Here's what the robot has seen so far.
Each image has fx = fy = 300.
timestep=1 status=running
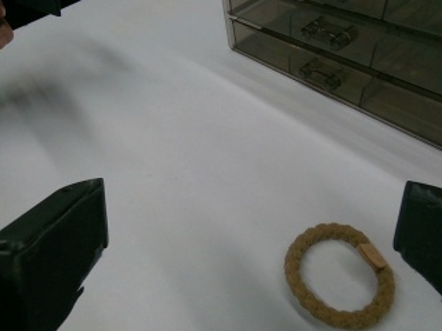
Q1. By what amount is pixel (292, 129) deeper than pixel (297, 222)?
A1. around 4.7 cm

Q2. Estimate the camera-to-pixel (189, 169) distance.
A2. around 22.9 cm

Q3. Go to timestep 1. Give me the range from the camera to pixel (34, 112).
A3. around 31.7 cm

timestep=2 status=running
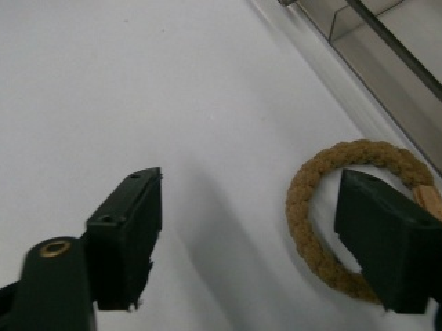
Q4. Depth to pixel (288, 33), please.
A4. around 13.7 cm

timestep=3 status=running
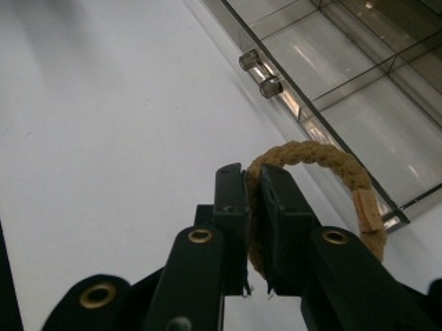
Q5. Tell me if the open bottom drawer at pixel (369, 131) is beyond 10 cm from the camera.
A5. yes

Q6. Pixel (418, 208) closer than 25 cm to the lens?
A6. yes

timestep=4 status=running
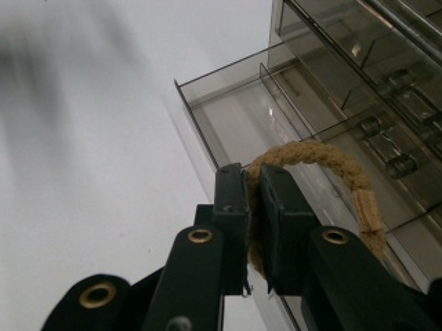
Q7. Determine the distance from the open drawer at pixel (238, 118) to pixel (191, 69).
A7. around 6.6 cm

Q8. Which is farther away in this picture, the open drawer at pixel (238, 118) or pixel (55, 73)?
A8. pixel (55, 73)

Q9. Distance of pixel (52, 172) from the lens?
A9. around 22.3 cm

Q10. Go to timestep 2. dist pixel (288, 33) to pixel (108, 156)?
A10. around 9.8 cm

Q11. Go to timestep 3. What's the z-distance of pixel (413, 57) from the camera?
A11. around 19.0 cm

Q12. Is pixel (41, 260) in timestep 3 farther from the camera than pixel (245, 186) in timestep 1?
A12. no

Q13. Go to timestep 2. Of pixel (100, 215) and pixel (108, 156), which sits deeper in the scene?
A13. pixel (108, 156)

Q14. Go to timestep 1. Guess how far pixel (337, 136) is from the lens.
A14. around 22.2 cm

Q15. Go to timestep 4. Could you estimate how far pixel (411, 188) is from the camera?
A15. around 15.2 cm

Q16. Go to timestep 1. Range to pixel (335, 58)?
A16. around 22.3 cm

